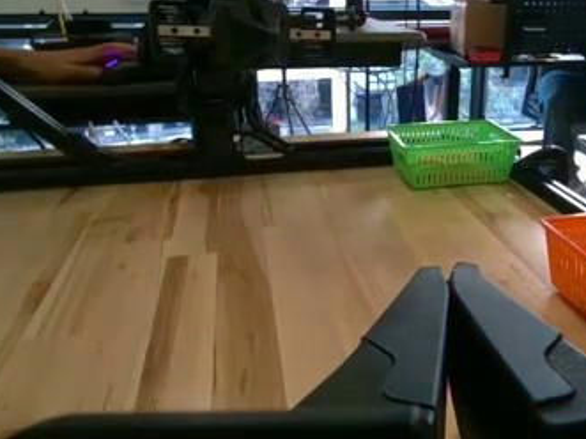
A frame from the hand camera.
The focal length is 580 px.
Can you tell me which is farther away, the spot at pixel (372,195) or the spot at pixel (64,330)?
The spot at pixel (372,195)
Camera-to-spot at pixel (149,227) range? Round it.
62 centimeters
Could you estimate how far the spot at pixel (399,223) is from the camera? Round it.
59 centimeters
